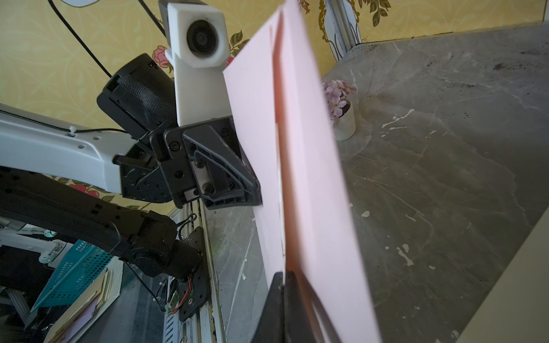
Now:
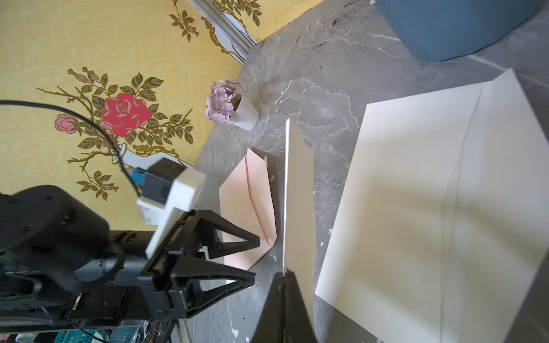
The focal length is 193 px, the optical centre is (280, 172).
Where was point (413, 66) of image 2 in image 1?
out of view
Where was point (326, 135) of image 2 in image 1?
[464, 206]
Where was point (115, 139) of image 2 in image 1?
hidden
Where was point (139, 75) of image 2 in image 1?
[240, 33]
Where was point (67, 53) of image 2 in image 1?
out of view
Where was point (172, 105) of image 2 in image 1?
hidden
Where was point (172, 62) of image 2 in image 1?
hidden
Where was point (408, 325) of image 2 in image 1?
out of view
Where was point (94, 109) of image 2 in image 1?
hidden
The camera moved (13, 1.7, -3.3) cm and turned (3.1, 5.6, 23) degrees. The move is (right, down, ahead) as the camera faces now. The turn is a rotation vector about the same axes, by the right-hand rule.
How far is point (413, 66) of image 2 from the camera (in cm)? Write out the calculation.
In image 1: out of view, so can't triangulate
Estimated depth ≈ 23.1 cm
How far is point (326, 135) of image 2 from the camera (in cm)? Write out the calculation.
In image 1: (464, 206)
Lens distortion: small
With the camera's turn undone = (464, 206) rotated by (-3.1, -5.6, -23) degrees = (432, 148)
Shift in x = 432 - 326 = 106 px
Pixels from centre = 432 - 280 = 152 px
Depth = (focal length · move right - pixels from centre · move ahead) / shift = (193 · 13 - 152 · (-3.3)) / 106 = (2509 - (-501.6)) / 106 = 3010.6 / 106 = 28.4 cm
